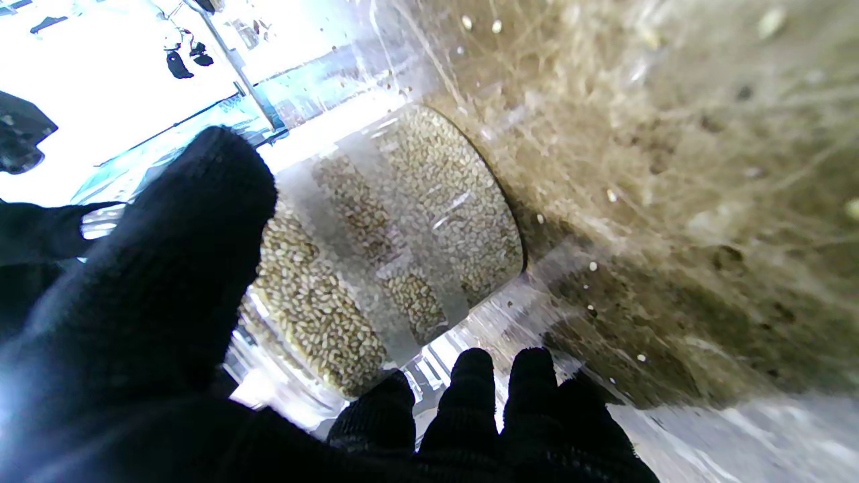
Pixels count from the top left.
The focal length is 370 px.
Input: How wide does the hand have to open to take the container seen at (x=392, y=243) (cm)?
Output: Approximately 8 cm
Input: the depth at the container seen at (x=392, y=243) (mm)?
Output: Approximately 104 mm
